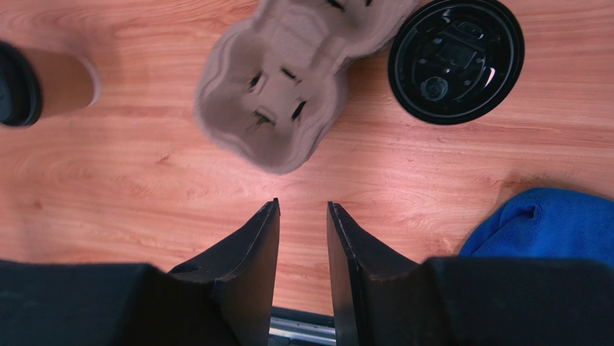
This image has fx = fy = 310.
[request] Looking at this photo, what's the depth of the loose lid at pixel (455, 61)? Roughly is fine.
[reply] Approx. 0.23 m
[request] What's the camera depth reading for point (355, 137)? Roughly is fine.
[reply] Approx. 0.33 m
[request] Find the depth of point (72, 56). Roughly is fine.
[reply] Approx. 0.37 m
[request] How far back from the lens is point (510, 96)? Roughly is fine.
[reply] Approx. 0.29 m
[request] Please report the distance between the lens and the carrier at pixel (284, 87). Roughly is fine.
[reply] Approx. 0.27 m
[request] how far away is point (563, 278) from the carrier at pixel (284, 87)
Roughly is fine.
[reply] Approx. 0.25 m
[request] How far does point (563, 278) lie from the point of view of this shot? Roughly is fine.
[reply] Approx. 0.03 m
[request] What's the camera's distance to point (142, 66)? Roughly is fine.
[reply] Approx. 0.37 m
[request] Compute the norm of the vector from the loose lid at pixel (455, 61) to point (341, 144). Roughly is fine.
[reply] Approx. 0.14 m
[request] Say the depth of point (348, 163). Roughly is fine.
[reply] Approx. 0.34 m
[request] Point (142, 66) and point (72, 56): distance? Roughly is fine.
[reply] Approx. 0.09 m
